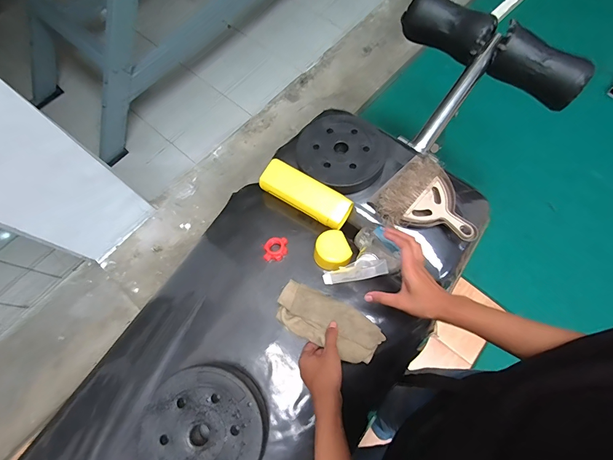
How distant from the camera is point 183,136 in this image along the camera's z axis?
1.78 meters

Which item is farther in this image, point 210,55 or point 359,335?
point 210,55

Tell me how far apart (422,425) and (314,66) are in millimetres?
1493

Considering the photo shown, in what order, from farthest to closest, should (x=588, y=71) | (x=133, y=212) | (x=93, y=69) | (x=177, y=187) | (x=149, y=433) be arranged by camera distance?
(x=93, y=69)
(x=177, y=187)
(x=133, y=212)
(x=588, y=71)
(x=149, y=433)

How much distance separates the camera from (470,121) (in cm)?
126.0

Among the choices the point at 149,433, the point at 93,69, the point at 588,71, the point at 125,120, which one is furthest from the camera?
the point at 93,69

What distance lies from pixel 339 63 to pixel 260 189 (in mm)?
1122

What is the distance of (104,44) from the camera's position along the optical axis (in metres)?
1.44

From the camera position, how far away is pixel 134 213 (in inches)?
49.33

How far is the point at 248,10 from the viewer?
2.02 meters

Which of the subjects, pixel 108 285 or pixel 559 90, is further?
pixel 108 285

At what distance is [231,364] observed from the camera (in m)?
0.57

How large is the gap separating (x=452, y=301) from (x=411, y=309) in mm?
56

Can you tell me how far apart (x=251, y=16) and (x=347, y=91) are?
97.0 centimetres

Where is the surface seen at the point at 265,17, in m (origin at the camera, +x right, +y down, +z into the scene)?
(-0.246, -1.264, 2.053)

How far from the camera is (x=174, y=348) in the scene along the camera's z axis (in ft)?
1.97

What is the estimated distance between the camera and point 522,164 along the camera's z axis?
1.31m

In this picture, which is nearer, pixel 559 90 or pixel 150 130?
pixel 559 90

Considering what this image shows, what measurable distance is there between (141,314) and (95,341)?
29.48 inches

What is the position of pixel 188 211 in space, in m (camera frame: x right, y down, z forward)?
(-0.456, -0.073, 1.340)

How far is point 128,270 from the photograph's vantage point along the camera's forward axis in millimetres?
1252

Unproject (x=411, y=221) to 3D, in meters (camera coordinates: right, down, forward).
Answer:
(0.193, -0.015, 0.629)

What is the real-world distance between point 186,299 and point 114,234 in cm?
77.2
